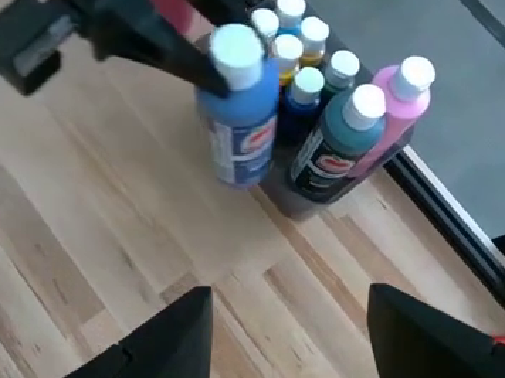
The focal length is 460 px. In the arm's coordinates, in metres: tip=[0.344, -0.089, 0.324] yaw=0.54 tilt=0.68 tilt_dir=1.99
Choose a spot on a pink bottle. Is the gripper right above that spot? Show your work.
Pink bottle: pixel (404, 79)
Going straight down, the gripper lands at: (232, 356)
Offset right in the image ~ 0.119 m
Offset up in the image ~ 0.195 m
Image right, in the arm's axes = (cos(yaw), sin(yaw)) = (cos(0.54), sin(0.54)) = (0.858, 0.514)
Image up, in the arm's axes = (-sin(yaw), cos(yaw)) = (-0.514, 0.858)
Move = offset right * image right + offset up * image up = 0.119 * (0.858, 0.514) + 0.195 * (-0.514, 0.858) = (0.002, 0.228) m
Target = tip + move = (0.344, -0.089) + (0.002, 0.228) = (0.346, 0.139) m
Distance to move = sqrt(0.002**2 + 0.228**2) = 0.228 m
Lined up (within 0.02 m)? 0.228 >= 0.02, so no
